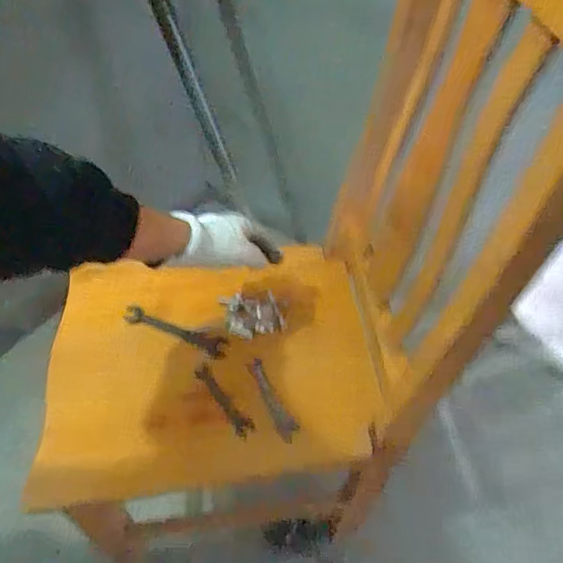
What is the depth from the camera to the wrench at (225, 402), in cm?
56.8
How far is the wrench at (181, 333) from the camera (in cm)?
62.1
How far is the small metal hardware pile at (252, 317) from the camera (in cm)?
63.9
